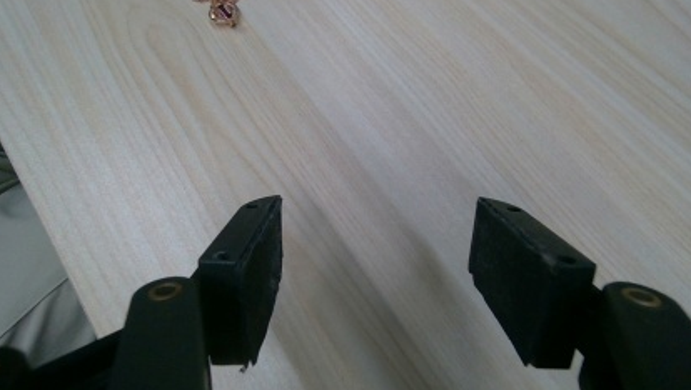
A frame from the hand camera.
the point at (306, 134) depth (from camera): 14cm
the point at (563, 185) z distance from camera: 13cm
the point at (541, 57) camera range: 15cm
the point at (458, 349) depth (from camera): 12cm
the point at (563, 185) to the point at (541, 57) straight line: 5cm
measured depth of the point at (80, 132): 14cm
